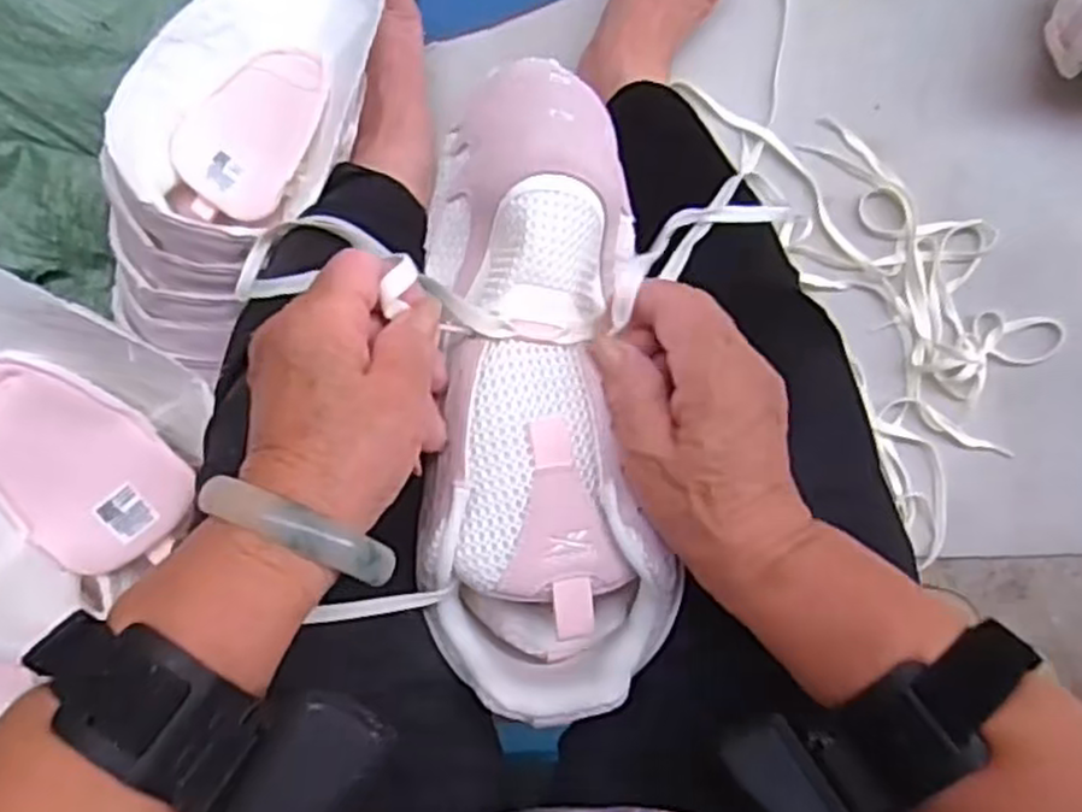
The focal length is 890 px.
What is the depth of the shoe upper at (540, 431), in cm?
37.0
